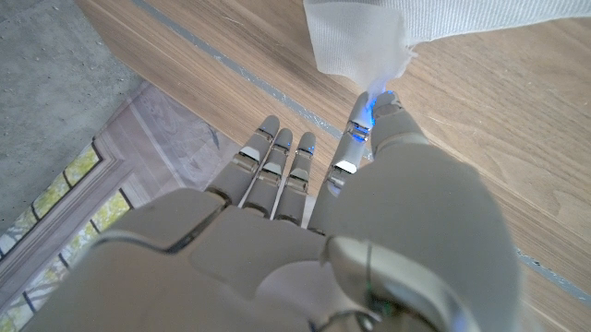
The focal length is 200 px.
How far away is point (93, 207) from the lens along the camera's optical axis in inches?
17.23

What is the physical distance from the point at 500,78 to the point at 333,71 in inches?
5.24

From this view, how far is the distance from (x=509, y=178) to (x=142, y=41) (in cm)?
58.9

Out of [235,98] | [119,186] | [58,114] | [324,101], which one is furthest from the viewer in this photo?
[58,114]

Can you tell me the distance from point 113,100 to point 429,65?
2.553ft

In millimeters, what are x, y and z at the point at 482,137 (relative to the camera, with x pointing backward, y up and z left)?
(-184, 29, -165)

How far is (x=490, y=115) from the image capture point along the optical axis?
16.8cm

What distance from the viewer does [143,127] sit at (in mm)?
505

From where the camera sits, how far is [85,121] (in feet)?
1.83

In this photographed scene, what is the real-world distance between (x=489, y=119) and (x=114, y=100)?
826 millimetres

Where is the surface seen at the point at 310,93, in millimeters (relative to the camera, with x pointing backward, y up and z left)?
(-258, 93, -14)

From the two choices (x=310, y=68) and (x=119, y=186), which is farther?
(x=119, y=186)

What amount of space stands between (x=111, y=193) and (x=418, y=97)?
1.940 feet

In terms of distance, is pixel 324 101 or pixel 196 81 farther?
pixel 196 81

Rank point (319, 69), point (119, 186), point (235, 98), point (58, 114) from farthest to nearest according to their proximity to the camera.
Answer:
1. point (58, 114)
2. point (119, 186)
3. point (235, 98)
4. point (319, 69)

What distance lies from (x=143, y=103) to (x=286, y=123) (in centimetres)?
43.4

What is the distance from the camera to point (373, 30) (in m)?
0.16

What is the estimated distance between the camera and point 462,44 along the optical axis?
144mm

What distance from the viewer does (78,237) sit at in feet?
1.41

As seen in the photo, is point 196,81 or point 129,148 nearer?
point 196,81

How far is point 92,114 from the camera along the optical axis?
1.854 feet

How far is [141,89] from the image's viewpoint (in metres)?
0.55

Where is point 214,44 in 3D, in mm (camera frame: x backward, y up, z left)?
(-285, 165, 118)
